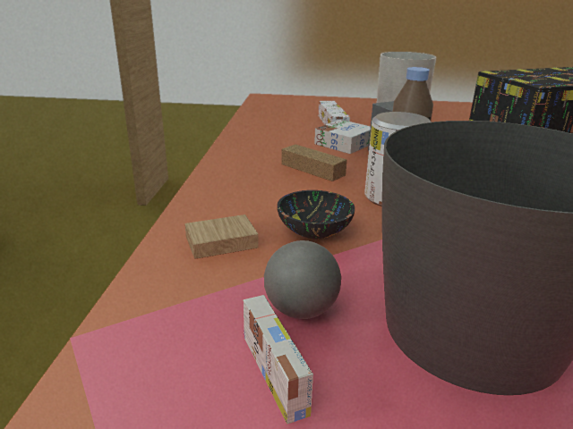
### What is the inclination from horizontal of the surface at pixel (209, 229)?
0°

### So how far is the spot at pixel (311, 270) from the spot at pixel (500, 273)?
14.4 centimeters

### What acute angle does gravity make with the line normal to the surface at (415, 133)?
87°

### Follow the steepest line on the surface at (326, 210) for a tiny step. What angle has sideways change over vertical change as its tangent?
43°

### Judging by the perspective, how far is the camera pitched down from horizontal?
27°

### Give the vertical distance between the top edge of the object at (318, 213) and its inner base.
3.0 centimeters

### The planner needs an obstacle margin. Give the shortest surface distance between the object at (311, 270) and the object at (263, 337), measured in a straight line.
1.1 centimeters

